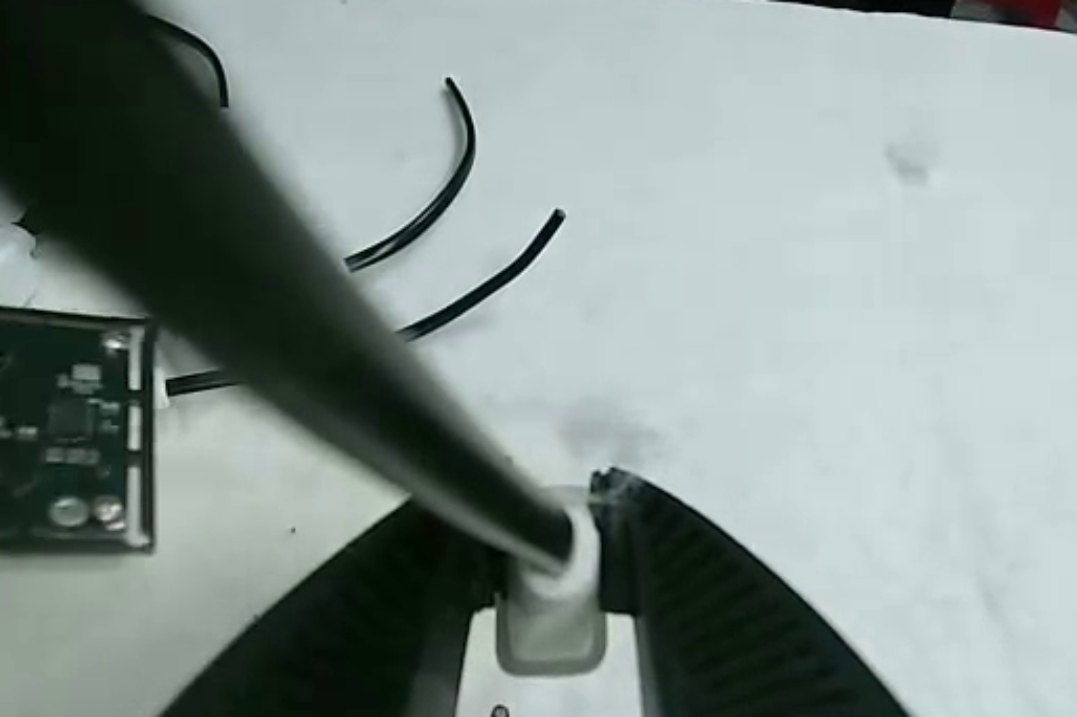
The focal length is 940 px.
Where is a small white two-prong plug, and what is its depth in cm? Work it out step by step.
Location: (550, 632)
Edge pixels: (511, 584), (599, 580)
Span in the image = √((599 - 511)² + (584 - 580)²) = 88 px
Physical span ≈ 1.1 cm
Depth = focal length · physical span / span in the image = 940 · 1.1 / 88 = 11.8 cm
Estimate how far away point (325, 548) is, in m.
0.240
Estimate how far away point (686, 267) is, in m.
0.317
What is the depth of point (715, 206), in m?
0.340
